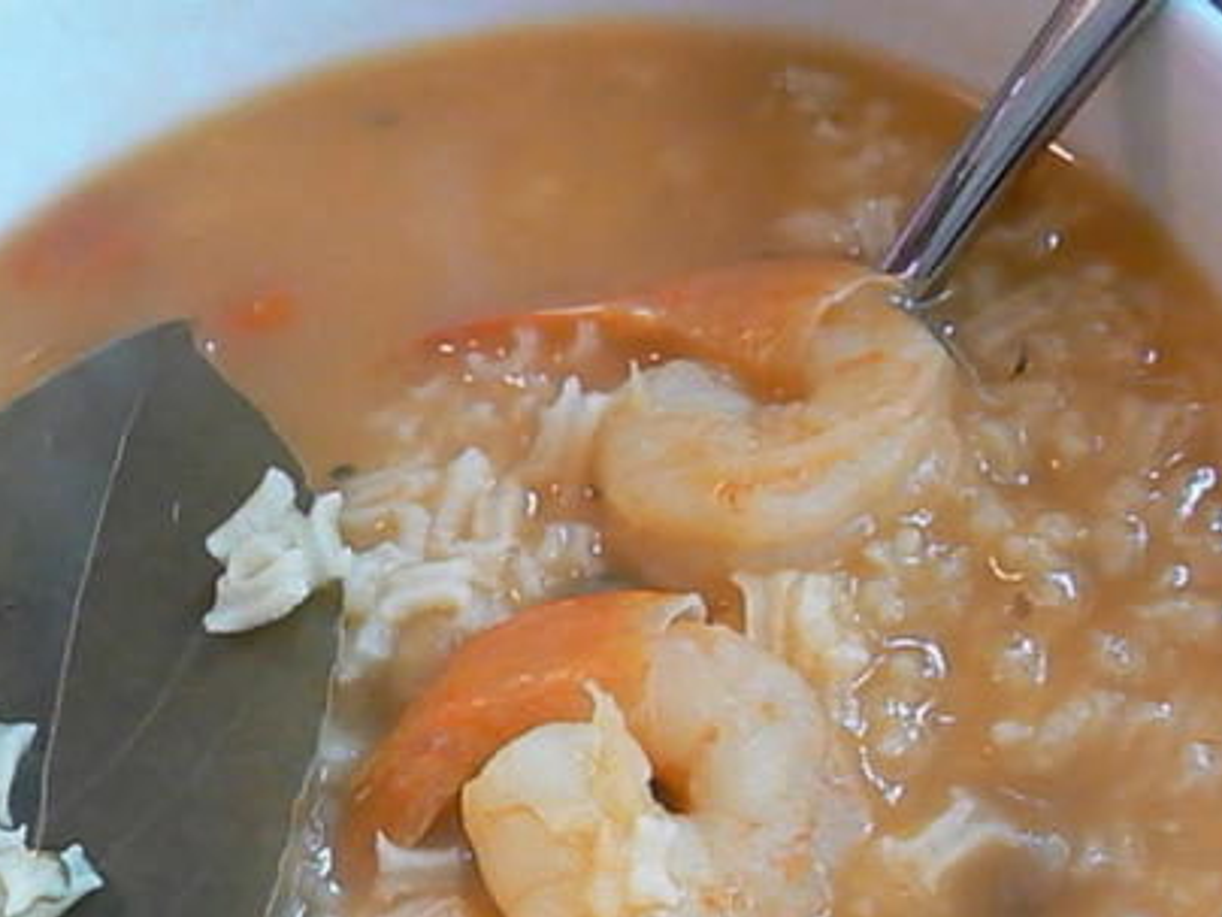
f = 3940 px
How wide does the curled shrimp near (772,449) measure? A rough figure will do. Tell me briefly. Around 1 in, I'd say.
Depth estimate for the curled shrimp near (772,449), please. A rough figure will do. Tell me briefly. Roughly 14 in.
